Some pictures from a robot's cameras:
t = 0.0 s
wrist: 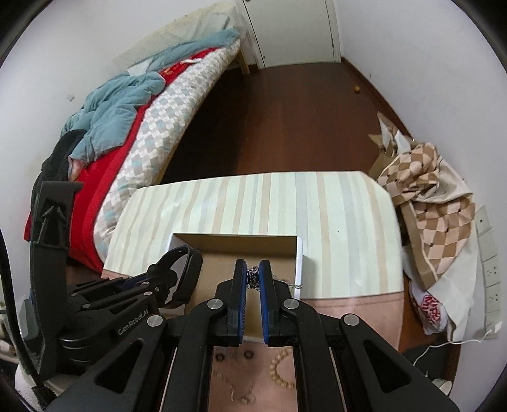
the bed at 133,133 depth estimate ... 57cm
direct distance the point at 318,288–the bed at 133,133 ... 73cm
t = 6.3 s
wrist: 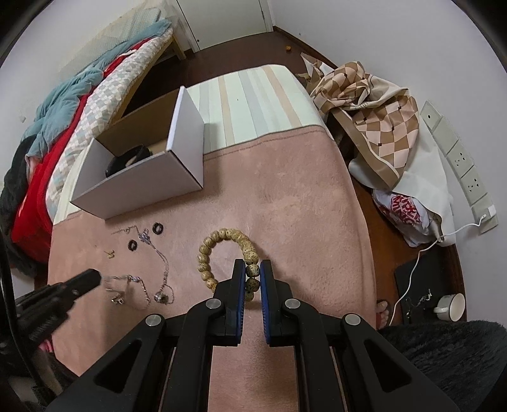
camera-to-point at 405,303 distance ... 43cm
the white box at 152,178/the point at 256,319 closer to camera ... The point at 256,319
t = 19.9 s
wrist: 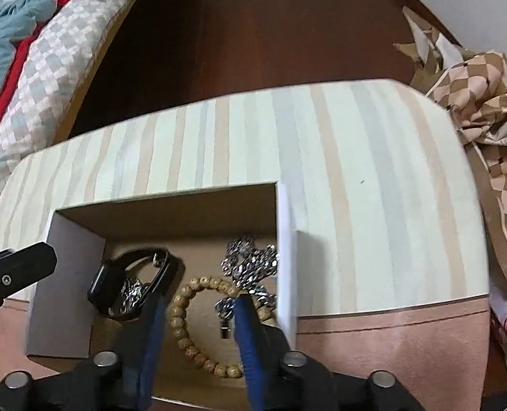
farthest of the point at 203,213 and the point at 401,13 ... The point at 401,13
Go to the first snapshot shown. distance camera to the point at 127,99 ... 59cm
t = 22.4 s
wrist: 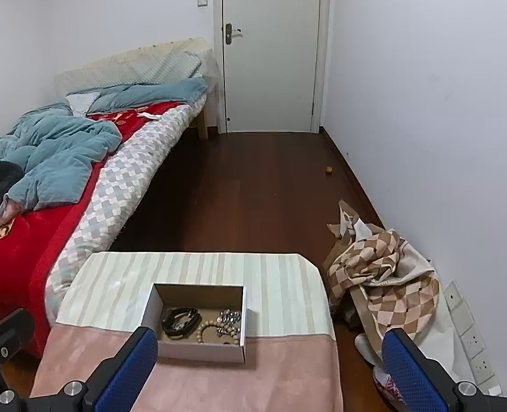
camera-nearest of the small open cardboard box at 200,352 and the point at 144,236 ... The small open cardboard box at 200,352
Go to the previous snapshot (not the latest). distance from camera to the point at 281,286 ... 14cm
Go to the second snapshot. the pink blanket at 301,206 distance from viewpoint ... 18cm
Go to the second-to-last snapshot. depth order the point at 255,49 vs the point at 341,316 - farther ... The point at 255,49
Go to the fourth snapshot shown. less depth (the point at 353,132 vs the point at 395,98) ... The point at 395,98
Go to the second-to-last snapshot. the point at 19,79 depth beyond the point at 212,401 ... 34cm
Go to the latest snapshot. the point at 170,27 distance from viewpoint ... 191cm
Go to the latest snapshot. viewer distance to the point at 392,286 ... 82cm
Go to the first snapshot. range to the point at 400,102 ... 75cm
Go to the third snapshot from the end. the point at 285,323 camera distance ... 7cm
